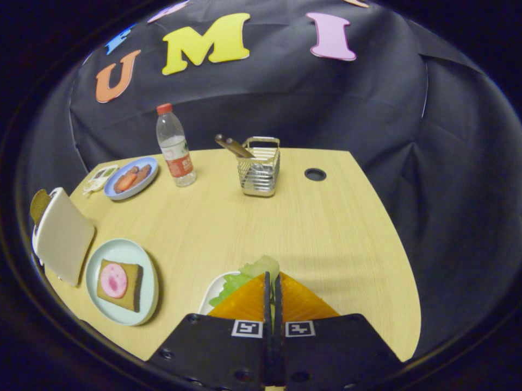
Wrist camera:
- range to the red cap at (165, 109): 27.5 centimeters
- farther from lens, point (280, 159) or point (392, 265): Point (280, 159)
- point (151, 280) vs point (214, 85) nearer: Point (151, 280)
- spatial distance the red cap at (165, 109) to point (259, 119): 39.7 centimeters
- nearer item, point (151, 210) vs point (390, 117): Point (151, 210)
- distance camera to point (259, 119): 59.8 centimeters
